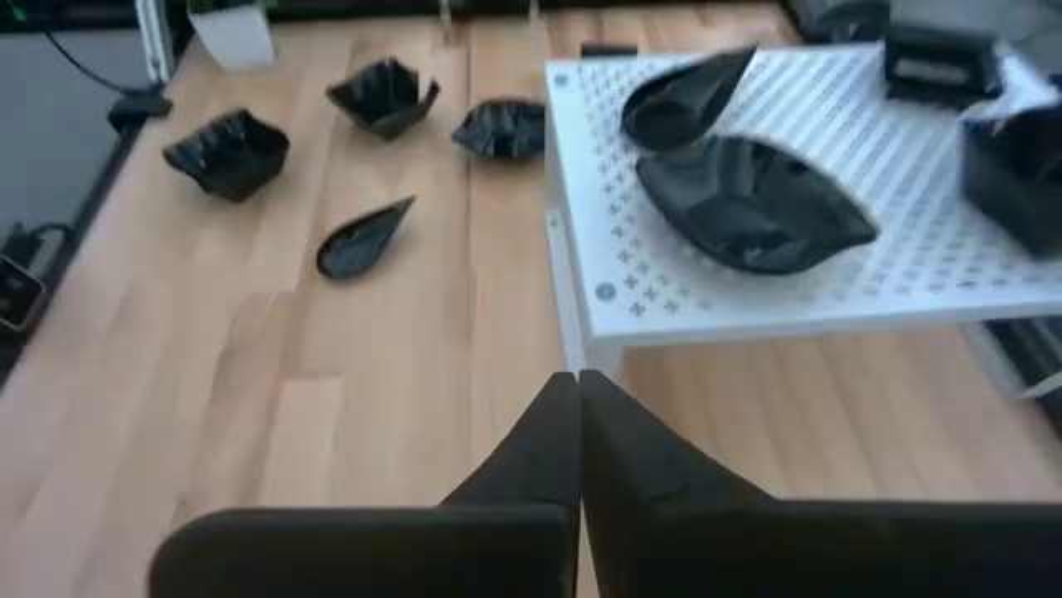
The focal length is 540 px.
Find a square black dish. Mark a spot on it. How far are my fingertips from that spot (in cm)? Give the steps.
Where the fingertips would meet: at (577, 394), depth ~ 10.9 cm
Square black dish: at (229, 155), depth ~ 47.2 cm
Forward = object depth - fingertip depth = 47.2 - 10.9 = 36.3 cm
Right of the fingertips ~ -27.1 cm
Down from the fingertips ~ -14.8 cm
Distance = sqrt(forward**2 + right**2 + down**2) = sqrt(36.3**2 + (-27.1)**2 + (-14.8)**2) = 47.7 cm
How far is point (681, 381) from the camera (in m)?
0.38
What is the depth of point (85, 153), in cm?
52.2
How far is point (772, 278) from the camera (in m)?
0.26
